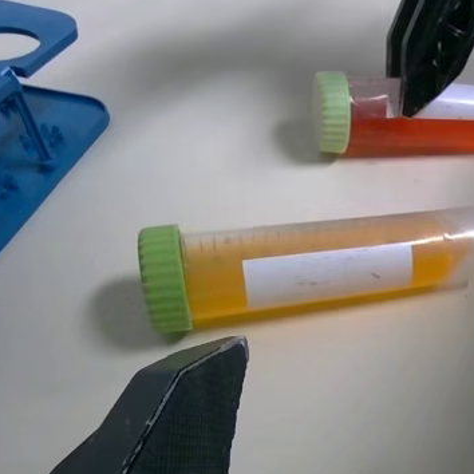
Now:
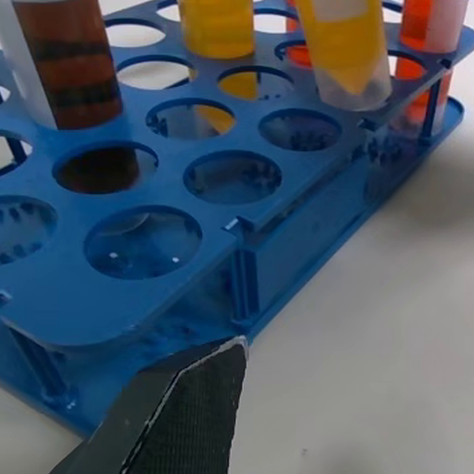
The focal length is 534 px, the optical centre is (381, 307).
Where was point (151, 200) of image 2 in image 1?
out of view
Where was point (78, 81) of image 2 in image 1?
out of view
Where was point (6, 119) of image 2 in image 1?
out of view
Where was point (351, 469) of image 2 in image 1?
out of view
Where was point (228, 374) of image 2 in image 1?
on the gripper
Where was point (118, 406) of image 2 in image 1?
on the gripper
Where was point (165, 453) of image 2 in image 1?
on the gripper
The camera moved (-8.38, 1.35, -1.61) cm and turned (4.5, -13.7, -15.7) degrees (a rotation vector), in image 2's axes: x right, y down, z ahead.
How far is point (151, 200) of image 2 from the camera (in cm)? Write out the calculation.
Same point in image 1: out of view, so can't triangulate
Estimated depth ≈ 14.9 cm
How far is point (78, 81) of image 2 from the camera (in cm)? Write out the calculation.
Same point in image 1: out of view, so can't triangulate
Estimated depth ≈ 16.0 cm
